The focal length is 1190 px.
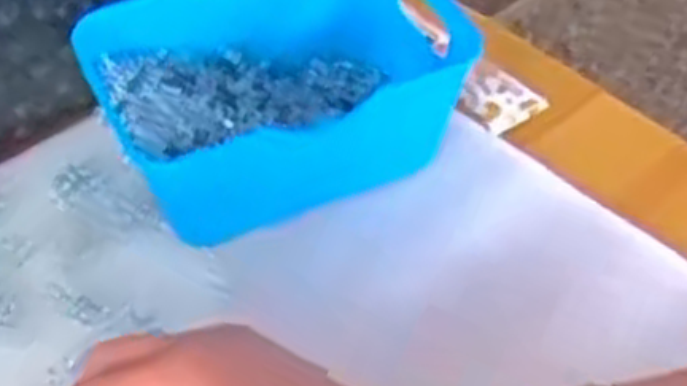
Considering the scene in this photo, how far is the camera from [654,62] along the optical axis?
1.35 metres

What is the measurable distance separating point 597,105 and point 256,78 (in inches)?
6.31

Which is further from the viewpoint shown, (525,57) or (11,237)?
(525,57)

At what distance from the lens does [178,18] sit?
525 mm

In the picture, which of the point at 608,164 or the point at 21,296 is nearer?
the point at 21,296

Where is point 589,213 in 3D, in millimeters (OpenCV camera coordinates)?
(103, 9, 504)

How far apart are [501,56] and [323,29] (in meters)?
0.09

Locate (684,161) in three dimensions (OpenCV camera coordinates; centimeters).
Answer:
(15.3, -1.4, 54.3)

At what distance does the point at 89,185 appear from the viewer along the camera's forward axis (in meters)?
0.52

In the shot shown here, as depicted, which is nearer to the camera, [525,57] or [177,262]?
[177,262]

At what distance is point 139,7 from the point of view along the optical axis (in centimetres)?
51.5

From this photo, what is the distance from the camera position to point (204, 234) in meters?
0.49

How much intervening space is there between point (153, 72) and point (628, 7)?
3.297ft

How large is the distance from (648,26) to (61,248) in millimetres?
1028

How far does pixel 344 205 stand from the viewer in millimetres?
506

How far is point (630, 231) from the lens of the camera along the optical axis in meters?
0.50

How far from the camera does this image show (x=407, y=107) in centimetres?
47.8

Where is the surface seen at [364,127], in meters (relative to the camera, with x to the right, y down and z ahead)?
(0.009, -0.026, 0.478)

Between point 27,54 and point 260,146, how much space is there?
0.14 metres

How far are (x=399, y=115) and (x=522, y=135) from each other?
94 mm

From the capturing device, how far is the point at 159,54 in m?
0.52
